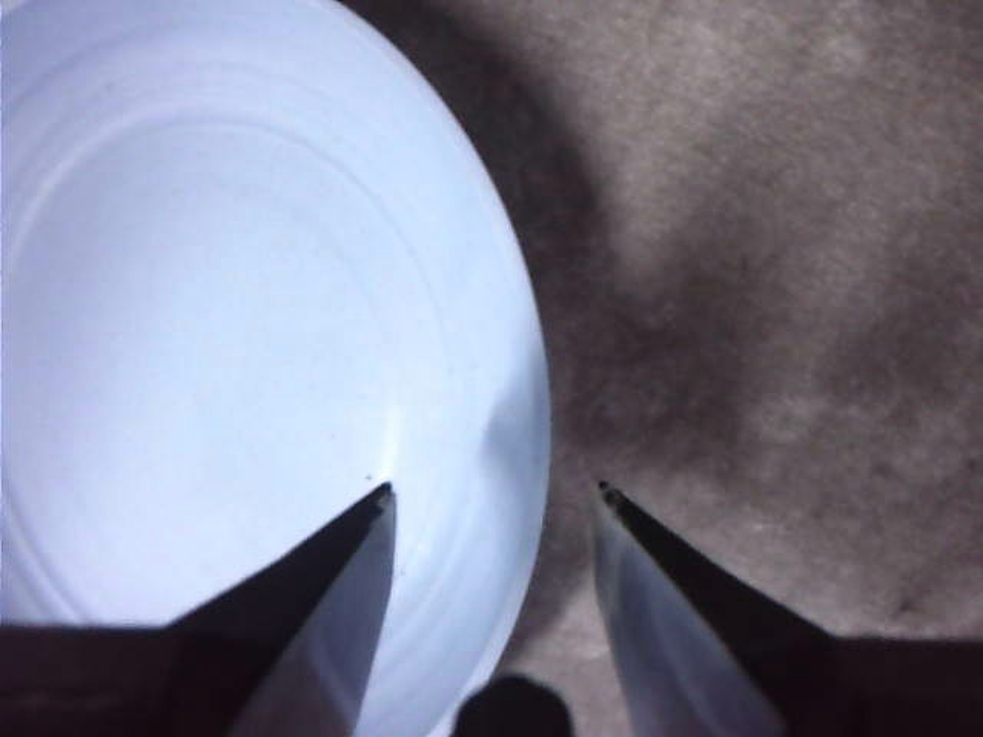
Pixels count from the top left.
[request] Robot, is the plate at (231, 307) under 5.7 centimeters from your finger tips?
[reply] no
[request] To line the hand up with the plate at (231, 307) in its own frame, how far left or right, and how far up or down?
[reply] left 6.8 centimeters, up 2.4 centimeters
